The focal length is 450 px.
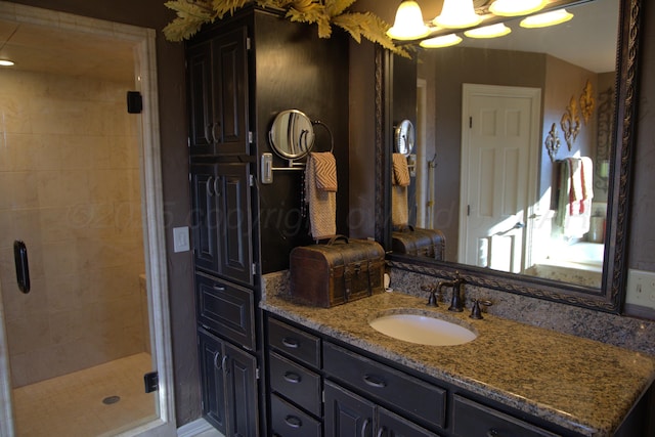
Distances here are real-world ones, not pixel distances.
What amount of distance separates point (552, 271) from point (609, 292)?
0.21 m

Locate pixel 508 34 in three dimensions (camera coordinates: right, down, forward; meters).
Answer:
(0.70, -0.72, 1.74)

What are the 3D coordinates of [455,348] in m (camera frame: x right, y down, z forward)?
(0.43, 0.44, 1.50)

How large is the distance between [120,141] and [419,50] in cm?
250

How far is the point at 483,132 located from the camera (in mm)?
1853

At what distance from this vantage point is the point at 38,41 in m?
2.23

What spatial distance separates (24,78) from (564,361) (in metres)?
3.56

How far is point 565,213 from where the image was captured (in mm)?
1640

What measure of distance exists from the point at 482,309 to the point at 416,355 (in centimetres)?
50

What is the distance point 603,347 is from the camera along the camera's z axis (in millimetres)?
1467

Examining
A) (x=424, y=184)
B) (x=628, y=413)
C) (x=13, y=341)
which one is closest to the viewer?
(x=628, y=413)

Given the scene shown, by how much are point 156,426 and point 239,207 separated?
1.34 metres

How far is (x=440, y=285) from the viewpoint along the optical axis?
73.8 inches

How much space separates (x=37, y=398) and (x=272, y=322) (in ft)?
6.97

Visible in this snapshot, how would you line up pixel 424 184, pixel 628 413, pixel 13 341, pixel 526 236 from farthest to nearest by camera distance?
pixel 13 341
pixel 424 184
pixel 526 236
pixel 628 413

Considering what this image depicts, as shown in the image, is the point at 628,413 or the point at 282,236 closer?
the point at 628,413

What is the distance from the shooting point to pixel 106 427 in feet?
8.59

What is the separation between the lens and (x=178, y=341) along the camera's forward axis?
2457 mm

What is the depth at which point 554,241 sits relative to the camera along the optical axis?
1.66 meters

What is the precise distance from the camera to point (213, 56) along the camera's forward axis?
2137 mm

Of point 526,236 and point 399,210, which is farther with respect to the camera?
point 399,210

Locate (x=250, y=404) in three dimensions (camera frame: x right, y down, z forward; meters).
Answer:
(-0.38, 0.90, 2.17)

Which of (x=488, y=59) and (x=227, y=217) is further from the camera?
(x=227, y=217)
